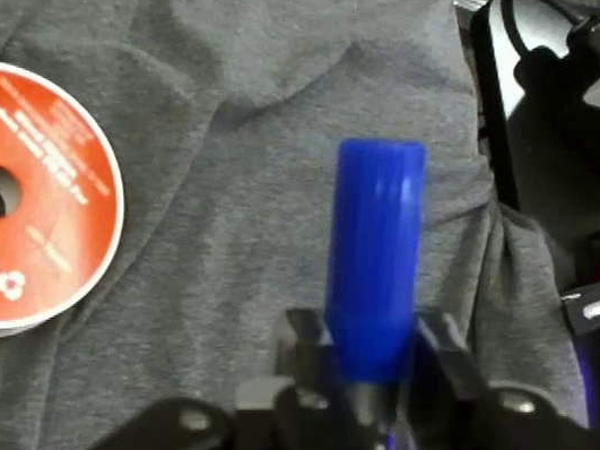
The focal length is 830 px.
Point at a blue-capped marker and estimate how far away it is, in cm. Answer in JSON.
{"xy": [376, 241], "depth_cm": 16.2}
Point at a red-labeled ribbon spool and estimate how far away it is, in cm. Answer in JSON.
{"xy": [43, 208], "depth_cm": 30.6}
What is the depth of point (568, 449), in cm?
11.0
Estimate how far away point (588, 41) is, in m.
0.46
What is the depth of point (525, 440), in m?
0.12
